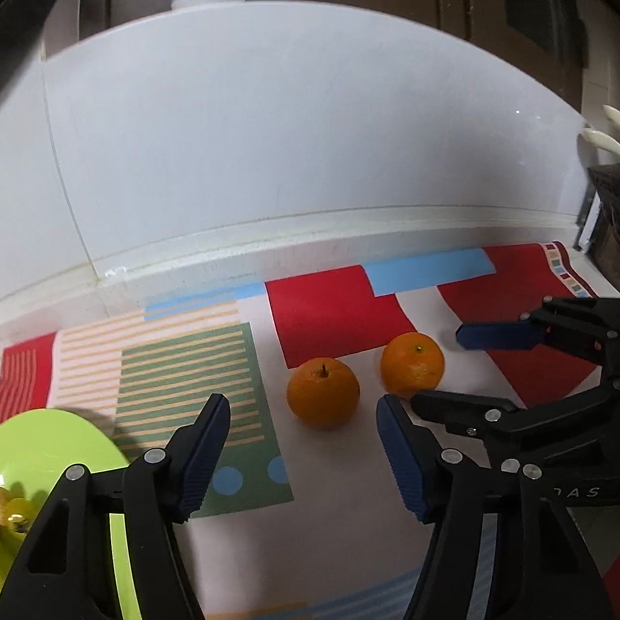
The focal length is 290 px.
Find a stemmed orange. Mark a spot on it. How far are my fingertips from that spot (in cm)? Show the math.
Where the fingertips would meet: at (302, 400), depth ≈ 13.1 cm
Stemmed orange: at (324, 392), depth ≈ 14.7 cm
Ahead = object depth - fingertip depth = 14.7 - 13.1 = 1.6 cm
Right of the fingertips ≈ 1.1 cm
Down from the fingertips ≈ 0.0 cm
Total distance = sqrt(ahead^2 + right^2 + down^2) = sqrt(1.6^2 + 1.1^2 + 0.0^2) = 1.9 cm
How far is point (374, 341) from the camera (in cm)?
21.3
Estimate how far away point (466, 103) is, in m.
0.187
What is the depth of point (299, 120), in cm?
18.0
